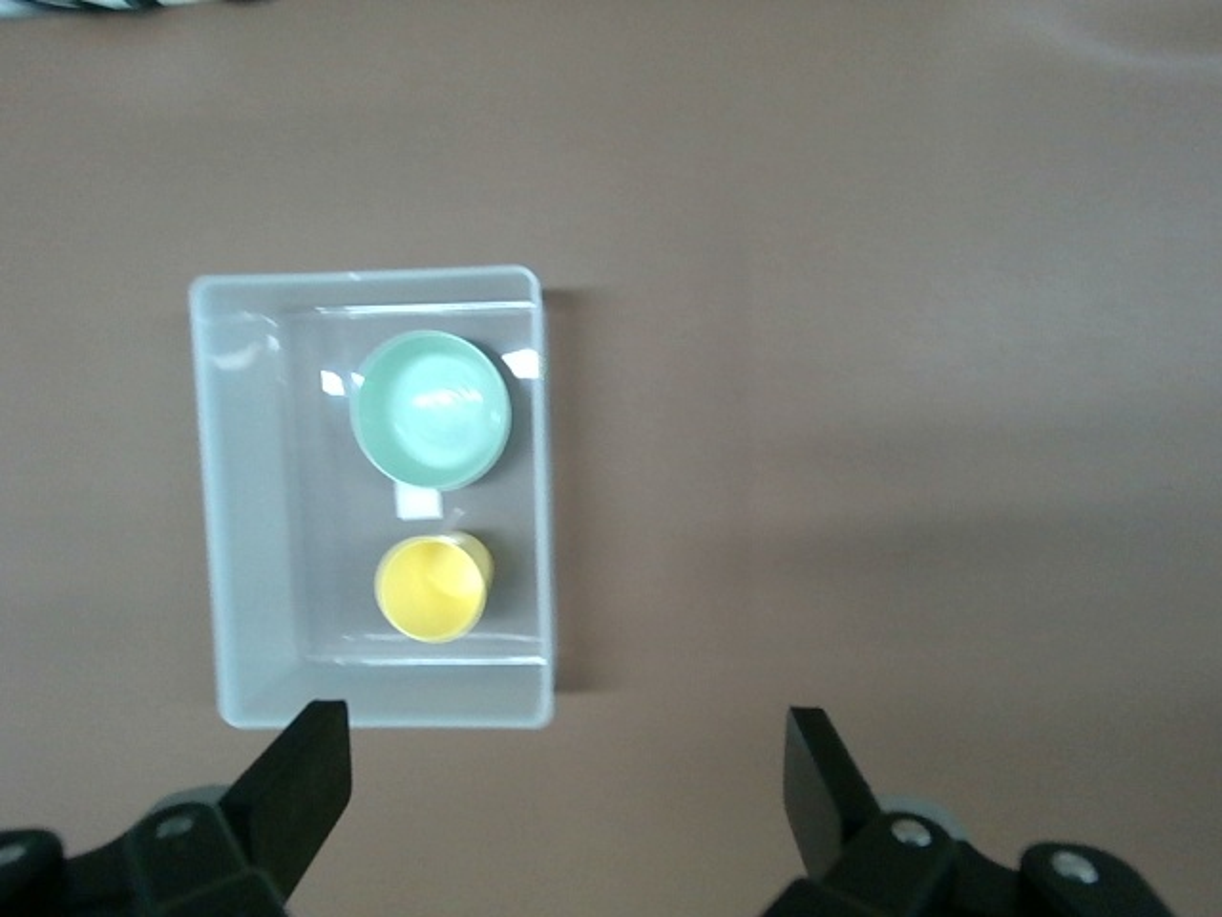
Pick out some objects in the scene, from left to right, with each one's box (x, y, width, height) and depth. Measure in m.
1. clear plastic bin: [191, 267, 363, 461], 0.621 m
2. mint green bowl: [351, 331, 161, 160], 0.609 m
3. yellow cup: [374, 533, 119, 111], 0.581 m

